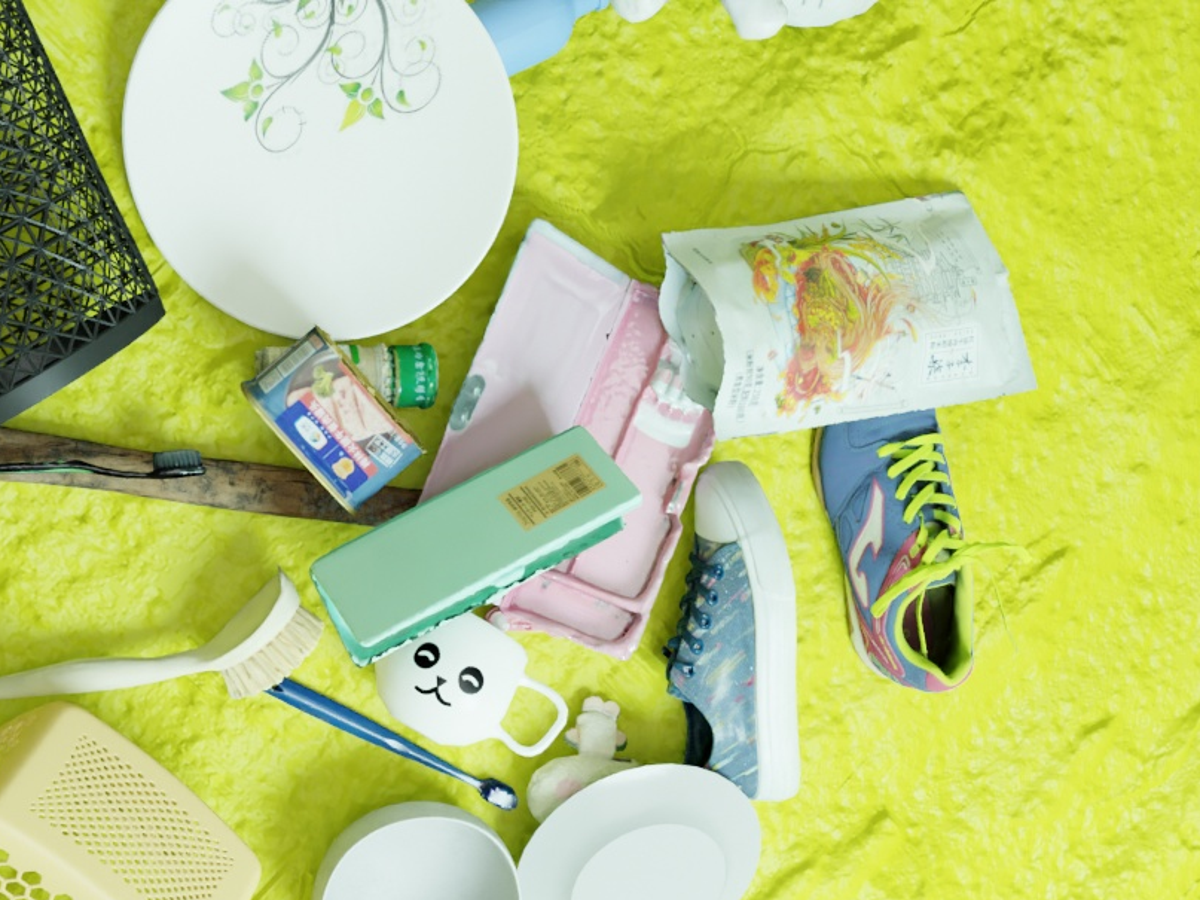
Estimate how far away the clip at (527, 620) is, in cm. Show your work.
Opposite edges: (484, 615), (560, 629)
Actual span across the line of sight ~ 5.0 cm
Apparent span = sqrt((560 - 484)**2 + (629 - 615)**2) = 77 px
Focal length ~ 1360 px
Distance = focal length * actual span / apparent span = 1360 * 5.0 / 77 = 88.3 cm
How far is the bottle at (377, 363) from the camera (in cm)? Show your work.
Opposite edges: (256, 373), (438, 373)
Actual span across the line of sight ~ 11.1 cm
Apparent span = 438 - 256 = 182 px
Distance = focal length * actual span / apparent span = 1360 * 11.1 / 182 = 82.9 cm
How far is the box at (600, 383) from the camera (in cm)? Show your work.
Opposite edges: (645, 282), (514, 630)
Actual span across the line of sight ~ 23.4 cm
Apparent span = sqrt((645 - 514)**2 + (630 - 282)**2) = 372 px
Distance = focal length * actual span / apparent span = 1360 * 23.4 / 372 = 85.5 cm
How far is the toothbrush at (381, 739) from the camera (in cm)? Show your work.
Opposite edges: (275, 685), (517, 803)
Actual span across the line of sight ~ 17.4 cm
Apparent span = sqrt((517 - 275)**2 + (803 - 685)**2) = 269 px
Distance = focal length * actual span / apparent span = 1360 * 17.4 / 269 = 88.0 cm
